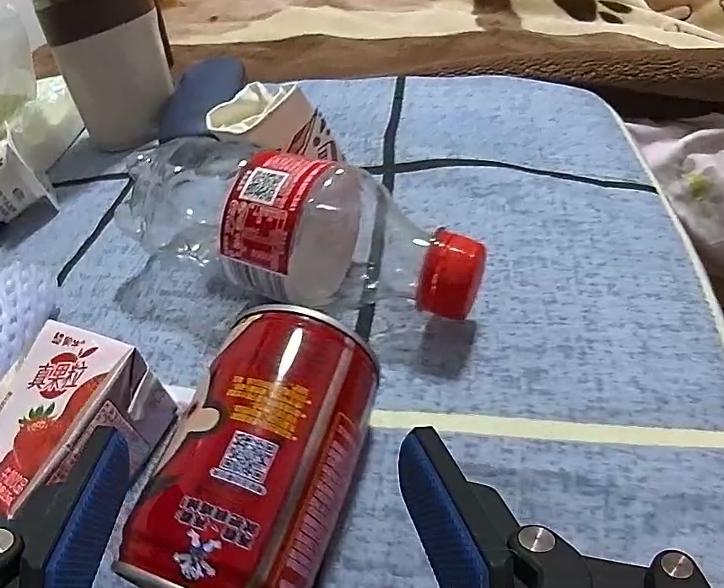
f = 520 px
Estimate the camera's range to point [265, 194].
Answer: 17.9 centimeters
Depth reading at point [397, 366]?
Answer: 18.6 centimeters
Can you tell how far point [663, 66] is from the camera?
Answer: 41.6 centimeters
